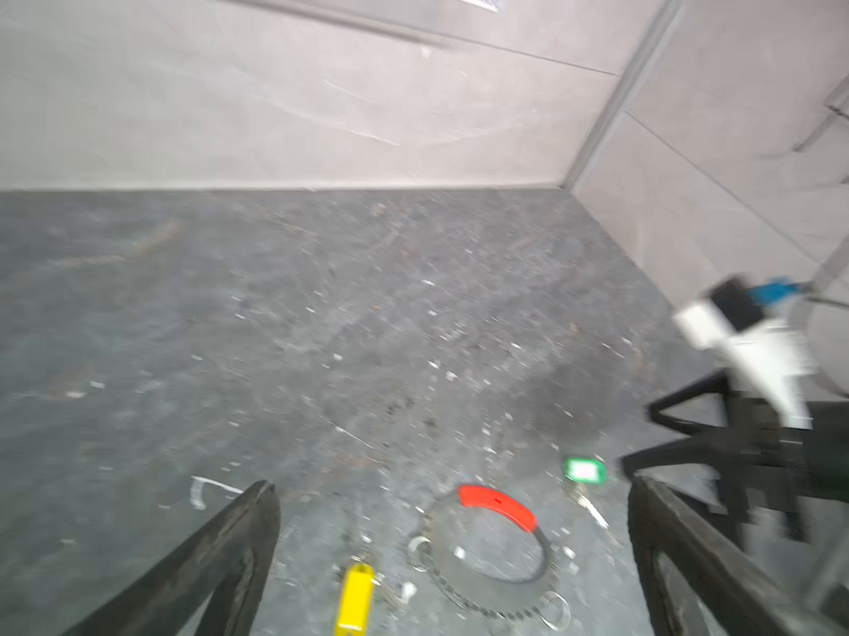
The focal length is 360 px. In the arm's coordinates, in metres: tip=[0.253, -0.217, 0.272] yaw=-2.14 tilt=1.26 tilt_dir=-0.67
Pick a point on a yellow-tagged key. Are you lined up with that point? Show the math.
Yellow-tagged key: pixel (356, 592)
Where the gripper would land if lowered straight down: (354, 621)
Error right in the image: about -0.001 m
Error up in the image: about 0.016 m
Image right, in the arm's axes = (cos(yaw), sin(yaw)) = (cos(-2.14), sin(-2.14)) = (-0.539, -0.842)
Image up, in the arm's axes = (-sin(yaw), cos(yaw)) = (0.842, -0.539)
Move = error right * image right + error up * image up = -0.001 * (-0.539, -0.842) + 0.016 * (0.842, -0.539) = (0.014, -0.008) m
Target = tip + move = (0.253, -0.217) + (0.014, -0.008) = (0.267, -0.225) m
Length of the move = sqrt(0.014^2 + (-0.008)^2) = 0.016 m
Lined up (within 0.02 m)? 0.016 < 0.02, so yes
